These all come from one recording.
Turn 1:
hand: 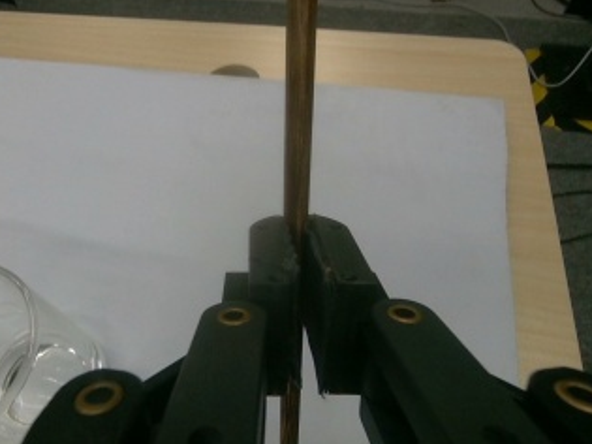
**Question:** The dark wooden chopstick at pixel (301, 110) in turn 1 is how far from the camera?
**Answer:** 7.6cm

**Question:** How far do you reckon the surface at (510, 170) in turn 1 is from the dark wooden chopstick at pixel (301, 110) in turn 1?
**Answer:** 28.1cm

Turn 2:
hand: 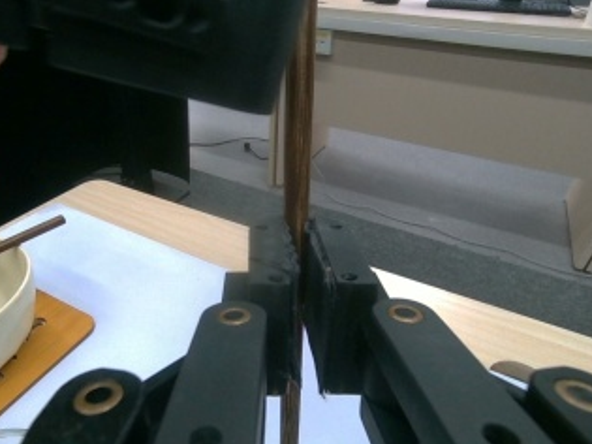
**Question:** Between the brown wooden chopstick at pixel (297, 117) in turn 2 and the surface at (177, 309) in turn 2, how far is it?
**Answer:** 29.9cm

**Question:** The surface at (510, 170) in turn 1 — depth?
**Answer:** 31.1cm

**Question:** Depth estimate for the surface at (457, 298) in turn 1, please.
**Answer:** 24.3cm

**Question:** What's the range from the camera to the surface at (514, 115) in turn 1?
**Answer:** 34.1cm

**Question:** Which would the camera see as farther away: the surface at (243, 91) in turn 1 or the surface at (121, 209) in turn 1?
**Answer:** the surface at (243, 91) in turn 1

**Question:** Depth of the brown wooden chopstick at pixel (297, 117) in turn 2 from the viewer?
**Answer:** 7.7cm

